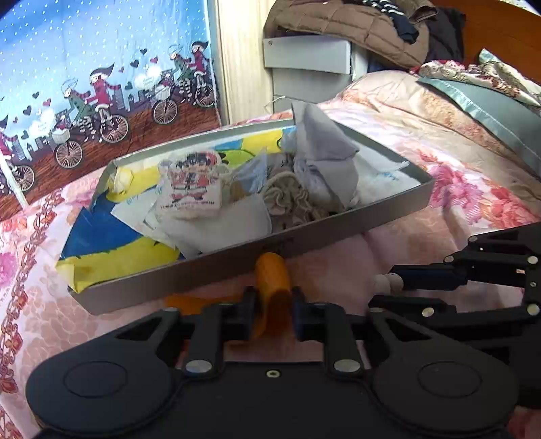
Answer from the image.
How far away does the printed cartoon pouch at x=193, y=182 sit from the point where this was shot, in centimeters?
20.7 cm
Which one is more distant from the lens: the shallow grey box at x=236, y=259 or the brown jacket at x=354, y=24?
the brown jacket
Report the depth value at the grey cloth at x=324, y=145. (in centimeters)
21.7 cm
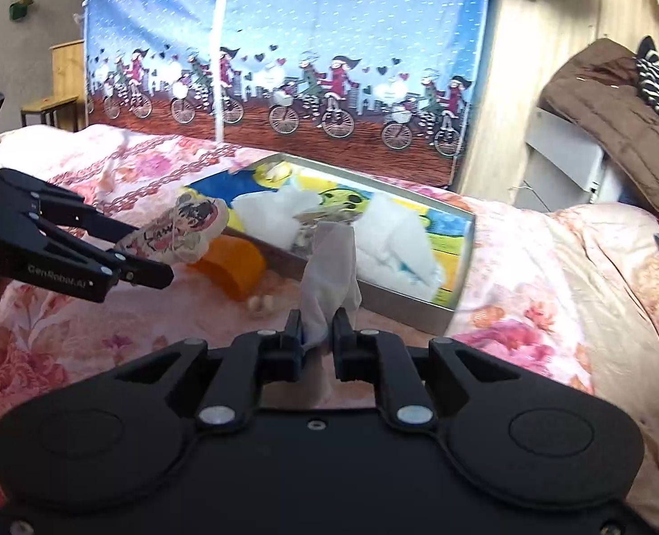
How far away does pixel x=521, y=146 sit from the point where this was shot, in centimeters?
98.5 cm
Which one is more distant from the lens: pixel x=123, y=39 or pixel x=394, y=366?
pixel x=123, y=39
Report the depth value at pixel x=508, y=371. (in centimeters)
7.3 cm
